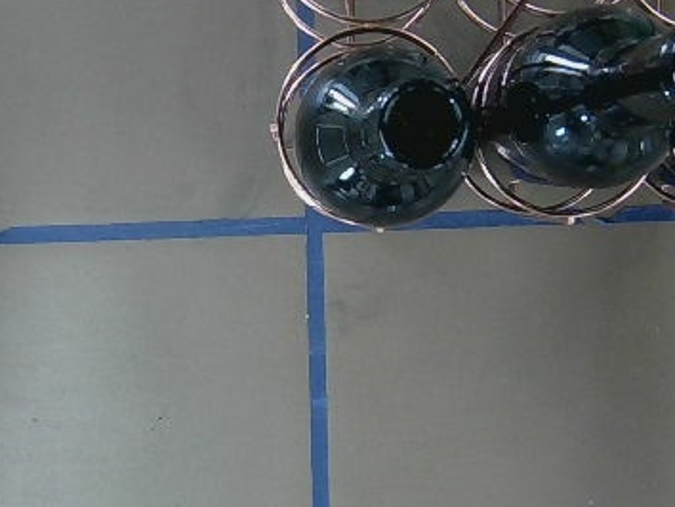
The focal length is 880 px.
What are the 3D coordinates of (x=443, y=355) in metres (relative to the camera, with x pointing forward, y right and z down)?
(0.517, 0.062, 0.060)

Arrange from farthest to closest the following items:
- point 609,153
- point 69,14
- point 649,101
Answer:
point 69,14, point 609,153, point 649,101

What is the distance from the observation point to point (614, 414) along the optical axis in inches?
20.62

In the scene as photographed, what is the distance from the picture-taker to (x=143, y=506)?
51.6cm

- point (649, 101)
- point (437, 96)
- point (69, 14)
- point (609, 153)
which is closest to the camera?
point (437, 96)

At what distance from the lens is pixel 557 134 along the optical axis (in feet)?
1.105

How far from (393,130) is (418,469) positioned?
317 millimetres

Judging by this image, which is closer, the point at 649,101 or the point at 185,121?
the point at 649,101

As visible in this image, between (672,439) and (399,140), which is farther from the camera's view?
(672,439)

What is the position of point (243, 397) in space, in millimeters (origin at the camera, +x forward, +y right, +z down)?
(514, -55, 85)

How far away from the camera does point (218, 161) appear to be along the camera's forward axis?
1.654 feet

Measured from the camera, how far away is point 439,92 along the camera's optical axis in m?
0.249

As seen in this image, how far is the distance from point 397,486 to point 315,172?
248 millimetres

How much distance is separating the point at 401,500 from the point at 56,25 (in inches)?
13.35

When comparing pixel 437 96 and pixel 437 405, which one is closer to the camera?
pixel 437 96

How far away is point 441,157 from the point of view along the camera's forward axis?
0.253 m

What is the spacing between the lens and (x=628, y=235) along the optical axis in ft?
1.695

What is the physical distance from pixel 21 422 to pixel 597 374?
0.339 m

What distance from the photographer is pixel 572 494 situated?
1.726 feet

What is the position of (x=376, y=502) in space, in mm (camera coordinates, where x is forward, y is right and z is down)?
(522, 23, 148)

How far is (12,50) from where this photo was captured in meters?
0.495

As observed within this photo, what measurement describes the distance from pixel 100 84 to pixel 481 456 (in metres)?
0.309
